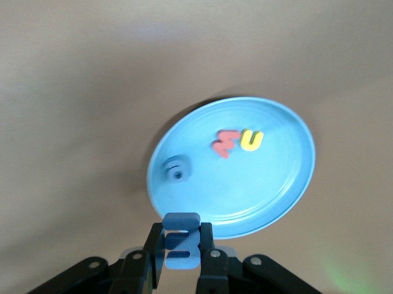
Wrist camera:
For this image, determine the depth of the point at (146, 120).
Approx. 25.3 cm

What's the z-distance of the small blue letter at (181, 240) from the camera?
Approx. 14.6 cm

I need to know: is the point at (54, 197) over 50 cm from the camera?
No

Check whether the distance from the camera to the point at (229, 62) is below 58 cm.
Yes

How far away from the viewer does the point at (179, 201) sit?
Approx. 29.9 cm

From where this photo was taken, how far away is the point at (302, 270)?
Approx. 42.6 cm

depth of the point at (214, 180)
Approx. 29.7 cm

